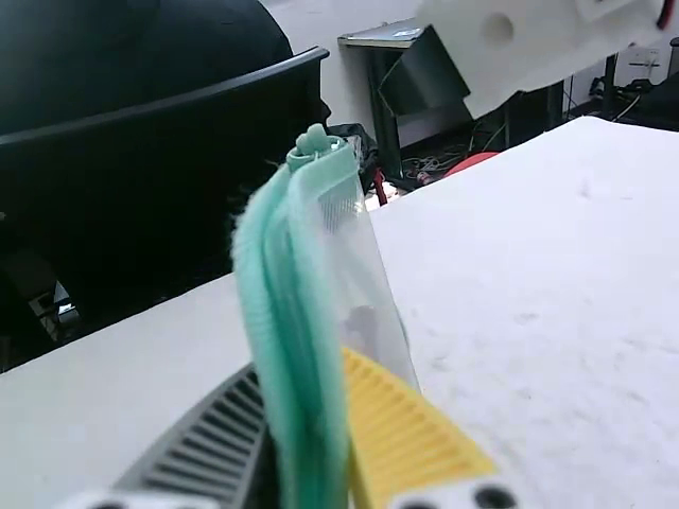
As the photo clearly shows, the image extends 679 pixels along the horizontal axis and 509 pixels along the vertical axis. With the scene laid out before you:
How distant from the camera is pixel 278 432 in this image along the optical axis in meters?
0.098

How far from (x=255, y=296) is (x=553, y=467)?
0.235 metres

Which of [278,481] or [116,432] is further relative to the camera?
[116,432]

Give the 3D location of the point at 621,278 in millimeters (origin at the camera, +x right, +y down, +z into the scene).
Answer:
(221, 19, 379)

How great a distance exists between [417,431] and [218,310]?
1.236ft

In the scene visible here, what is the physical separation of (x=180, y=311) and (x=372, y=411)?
39.0 centimetres

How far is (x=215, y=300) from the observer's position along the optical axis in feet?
1.512

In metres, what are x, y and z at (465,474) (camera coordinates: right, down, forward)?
(0.021, 0.037, 0.082)

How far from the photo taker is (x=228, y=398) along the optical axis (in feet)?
0.331

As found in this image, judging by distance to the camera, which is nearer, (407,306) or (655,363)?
(655,363)

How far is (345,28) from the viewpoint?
2.198 metres

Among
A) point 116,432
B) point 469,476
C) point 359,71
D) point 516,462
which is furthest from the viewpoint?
point 359,71

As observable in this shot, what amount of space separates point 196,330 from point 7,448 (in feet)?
0.522

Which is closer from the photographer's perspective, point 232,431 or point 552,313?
point 232,431

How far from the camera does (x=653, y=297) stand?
35.6 cm

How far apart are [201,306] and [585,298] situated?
0.331 meters

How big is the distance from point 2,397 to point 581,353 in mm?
457

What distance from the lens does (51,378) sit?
41.1 cm

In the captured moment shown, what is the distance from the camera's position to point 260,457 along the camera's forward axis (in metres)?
0.089

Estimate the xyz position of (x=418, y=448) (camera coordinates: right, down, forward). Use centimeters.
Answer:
(1.5, 3.6, 8.9)

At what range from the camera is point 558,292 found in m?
0.380

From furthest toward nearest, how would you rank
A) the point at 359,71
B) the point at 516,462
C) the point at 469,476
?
the point at 359,71 → the point at 516,462 → the point at 469,476

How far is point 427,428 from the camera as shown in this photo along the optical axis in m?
0.094
